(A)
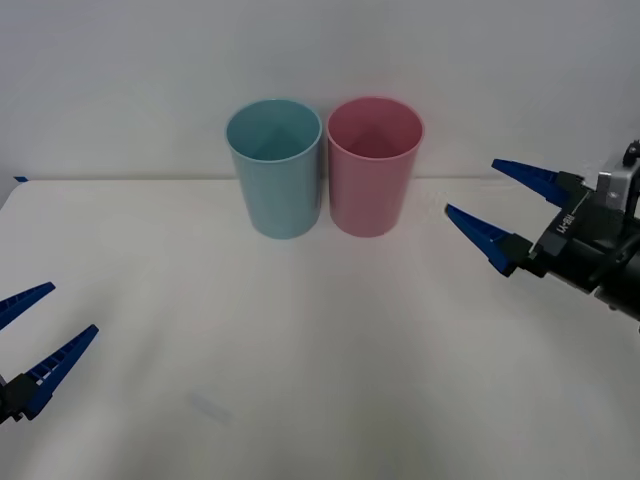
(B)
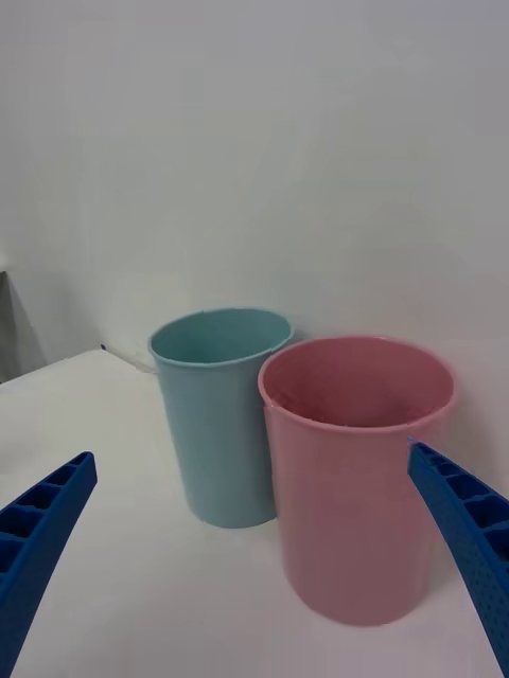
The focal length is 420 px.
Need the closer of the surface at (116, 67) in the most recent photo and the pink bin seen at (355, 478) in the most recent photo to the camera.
pink bin seen at (355, 478) in the most recent photo
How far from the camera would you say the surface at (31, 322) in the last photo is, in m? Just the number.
1.435
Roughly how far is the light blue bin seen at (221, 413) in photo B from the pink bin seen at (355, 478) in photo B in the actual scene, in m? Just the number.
0.158
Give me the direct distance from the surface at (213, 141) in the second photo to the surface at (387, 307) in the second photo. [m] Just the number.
0.300
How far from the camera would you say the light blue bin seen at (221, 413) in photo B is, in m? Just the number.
0.416
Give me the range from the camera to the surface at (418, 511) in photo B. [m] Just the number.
0.327
